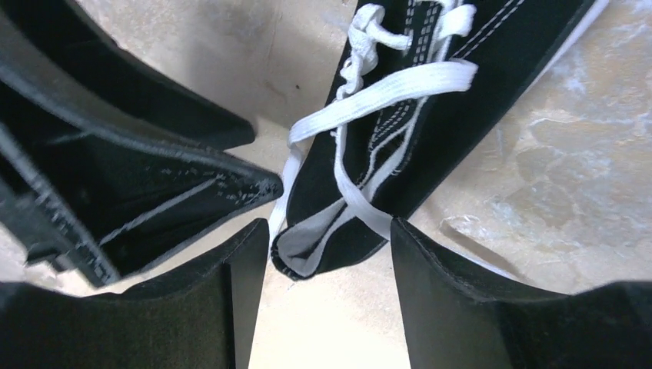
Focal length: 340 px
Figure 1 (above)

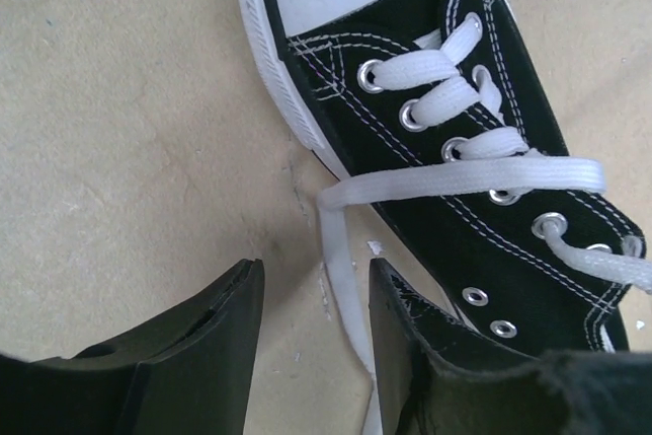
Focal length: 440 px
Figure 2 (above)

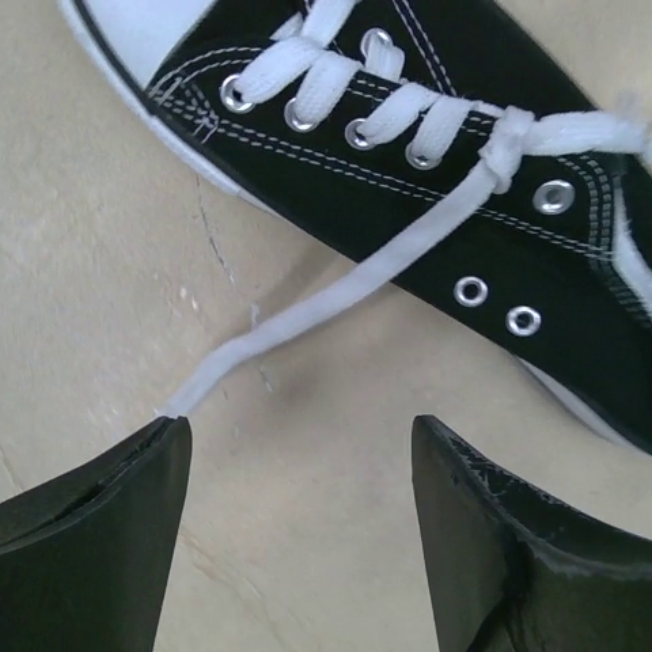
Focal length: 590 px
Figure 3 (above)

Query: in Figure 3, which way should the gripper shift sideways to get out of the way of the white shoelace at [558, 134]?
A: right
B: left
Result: B
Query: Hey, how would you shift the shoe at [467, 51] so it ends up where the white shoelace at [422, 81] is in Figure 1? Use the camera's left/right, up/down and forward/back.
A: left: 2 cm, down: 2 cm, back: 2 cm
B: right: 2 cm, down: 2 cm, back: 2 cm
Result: A
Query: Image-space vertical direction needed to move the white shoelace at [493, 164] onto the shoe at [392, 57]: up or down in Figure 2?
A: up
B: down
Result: A
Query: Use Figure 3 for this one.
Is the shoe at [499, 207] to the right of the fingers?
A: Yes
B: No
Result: A
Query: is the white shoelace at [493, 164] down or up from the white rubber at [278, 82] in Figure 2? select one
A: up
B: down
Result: B
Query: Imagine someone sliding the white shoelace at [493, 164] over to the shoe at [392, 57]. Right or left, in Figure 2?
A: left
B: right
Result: A
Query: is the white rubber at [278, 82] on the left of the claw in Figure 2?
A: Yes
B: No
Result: A
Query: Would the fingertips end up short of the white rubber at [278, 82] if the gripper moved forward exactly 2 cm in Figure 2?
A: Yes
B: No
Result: A
